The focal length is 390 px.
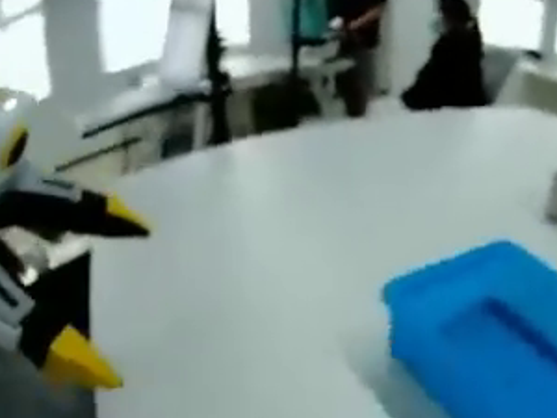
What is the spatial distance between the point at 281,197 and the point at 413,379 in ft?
1.033

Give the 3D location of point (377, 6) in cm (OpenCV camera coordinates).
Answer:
(50.1, -123.3, 208.5)

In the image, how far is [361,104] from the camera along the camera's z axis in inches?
92.78

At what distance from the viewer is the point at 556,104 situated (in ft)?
8.496

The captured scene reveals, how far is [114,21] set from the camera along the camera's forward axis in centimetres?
375.1

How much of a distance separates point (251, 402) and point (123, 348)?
0.426 ft

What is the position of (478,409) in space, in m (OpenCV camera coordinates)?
(0.099, 0.100, 0.162)

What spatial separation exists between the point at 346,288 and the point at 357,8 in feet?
7.100

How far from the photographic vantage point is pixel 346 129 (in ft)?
2.568

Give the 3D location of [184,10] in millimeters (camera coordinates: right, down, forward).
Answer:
(-239, -469, 825)

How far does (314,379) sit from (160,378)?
0.115 metres

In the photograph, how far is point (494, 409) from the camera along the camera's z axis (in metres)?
0.149

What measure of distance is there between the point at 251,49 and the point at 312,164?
4.016 meters

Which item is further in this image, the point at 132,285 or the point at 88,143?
the point at 88,143

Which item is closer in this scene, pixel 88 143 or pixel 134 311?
pixel 134 311

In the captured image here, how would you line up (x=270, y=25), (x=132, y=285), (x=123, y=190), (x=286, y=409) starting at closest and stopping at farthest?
(x=286, y=409) < (x=132, y=285) < (x=123, y=190) < (x=270, y=25)

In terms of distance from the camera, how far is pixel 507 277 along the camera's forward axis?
257 mm

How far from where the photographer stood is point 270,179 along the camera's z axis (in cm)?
56.8

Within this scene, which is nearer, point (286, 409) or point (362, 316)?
point (286, 409)

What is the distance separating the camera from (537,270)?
0.762ft

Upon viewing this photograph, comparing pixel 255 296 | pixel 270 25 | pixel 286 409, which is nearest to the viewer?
pixel 286 409

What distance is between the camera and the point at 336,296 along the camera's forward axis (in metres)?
0.315

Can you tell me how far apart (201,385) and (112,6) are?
15.025 feet
